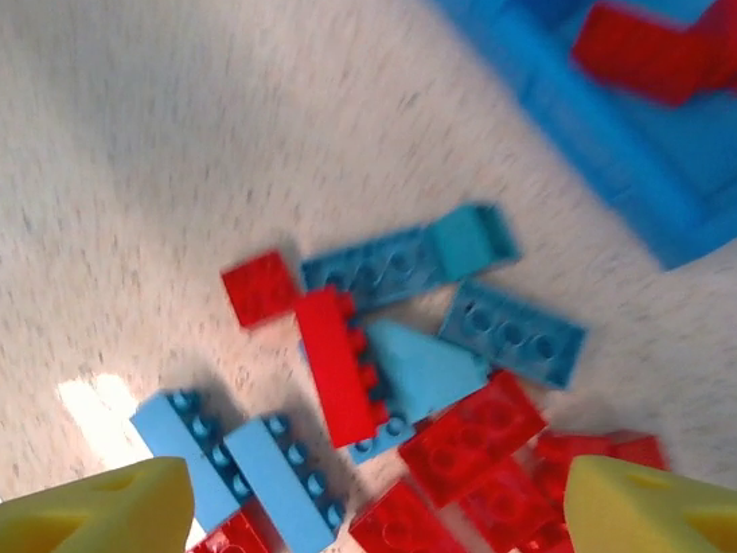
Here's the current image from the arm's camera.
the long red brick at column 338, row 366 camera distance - 21.2cm.
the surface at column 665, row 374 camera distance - 26.2cm.
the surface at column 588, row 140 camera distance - 23.9cm.
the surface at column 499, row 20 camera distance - 24.2cm.
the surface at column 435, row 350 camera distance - 23.6cm.
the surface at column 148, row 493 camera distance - 7.6cm.
